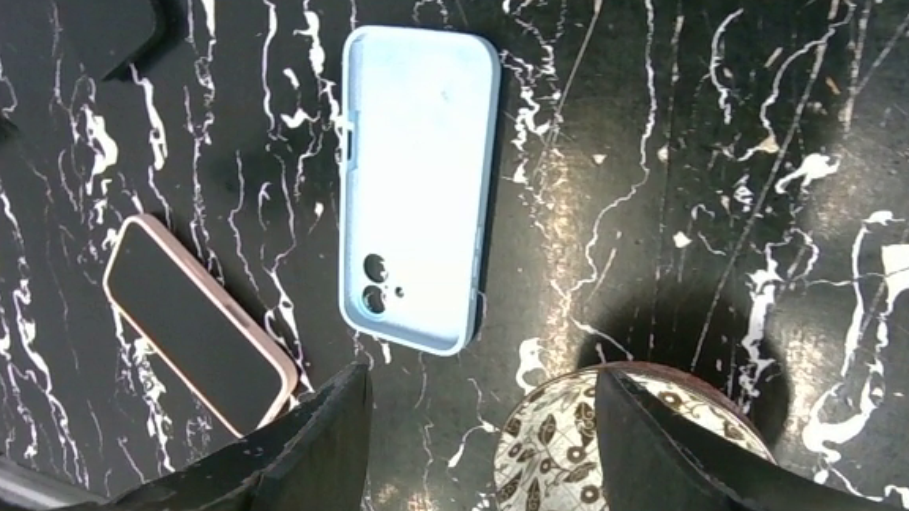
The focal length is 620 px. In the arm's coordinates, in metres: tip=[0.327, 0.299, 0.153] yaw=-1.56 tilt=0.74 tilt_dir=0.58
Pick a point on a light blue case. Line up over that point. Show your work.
Light blue case: pixel (418, 109)
Going straight down, the gripper lands at: (629, 267)
Gap right in the image ≈ -0.100 m
Gap up in the image ≈ 0.069 m
Image right, in the arm's axes = (cos(yaw), sin(yaw)) = (cos(-1.56), sin(-1.56)) = (0.011, -1.000)
Image up, in the arm's axes = (-sin(yaw), cos(yaw)) = (1.000, 0.011)
Move = gap right × image right + gap up × image up = -0.100 × (0.011, -1.000) + 0.069 × (1.000, 0.011) = (0.068, 0.101) m
Target = tip + move = (0.327, 0.299) + (0.068, 0.101) = (0.395, 0.400) m
Distance to move = √(0.068² + 0.101²) = 0.122 m
Already lined up (within 0.02 m)? 0.122 ≥ 0.02, so no
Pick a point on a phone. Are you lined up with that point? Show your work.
Phone: pixel (209, 341)
Going straight down, the gripper lands at: (629, 267)
Gap right in the image ≈ -0.257 m
Gap up in the image ≈ -0.065 m
Image right, in the arm's axes = (cos(yaw), sin(yaw)) = (cos(-1.56), sin(-1.56)) = (0.011, -1.000)
Image up, in the arm's axes = (-sin(yaw), cos(yaw)) = (1.000, 0.011)
Move = gap right × image right + gap up × image up = -0.257 × (0.011, -1.000) + (-0.065) × (1.000, 0.011) = (-0.068, 0.256) m
Target = tip + move = (0.327, 0.299) + (-0.068, 0.256) = (0.259, 0.555) m
Distance to move = √((-0.068)² + 0.256²) = 0.265 m
Lined up (within 0.02 m)? 0.265 ≥ 0.02, so no
